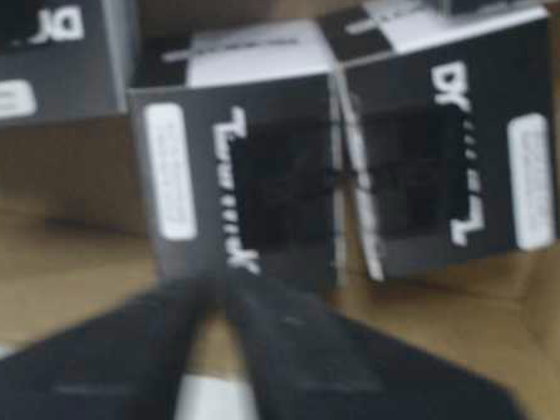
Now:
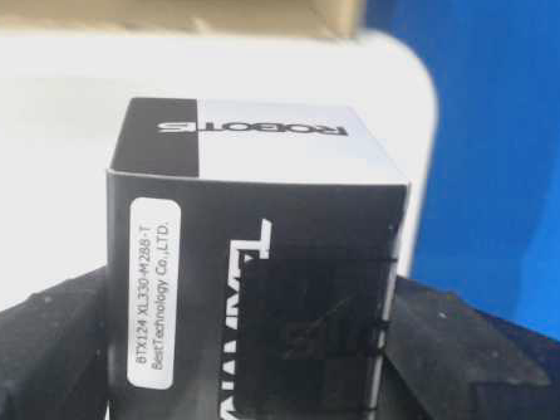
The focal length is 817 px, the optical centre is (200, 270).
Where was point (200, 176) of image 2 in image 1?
moved
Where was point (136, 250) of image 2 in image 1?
moved
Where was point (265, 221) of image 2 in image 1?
moved
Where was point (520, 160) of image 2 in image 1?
out of view
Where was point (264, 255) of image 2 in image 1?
moved
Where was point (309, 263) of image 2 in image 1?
moved
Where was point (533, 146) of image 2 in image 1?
out of view
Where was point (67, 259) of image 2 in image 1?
out of view
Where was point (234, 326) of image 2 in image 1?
moved
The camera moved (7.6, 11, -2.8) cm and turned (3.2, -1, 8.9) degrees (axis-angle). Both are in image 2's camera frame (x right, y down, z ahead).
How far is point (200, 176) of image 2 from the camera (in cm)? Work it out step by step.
Match in image 1: it moved, so can't triangulate
Estimated depth ≈ 11.8 cm
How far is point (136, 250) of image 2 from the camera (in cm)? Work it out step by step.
Match in image 1: it moved, so can't triangulate
Estimated depth ≈ 12.2 cm
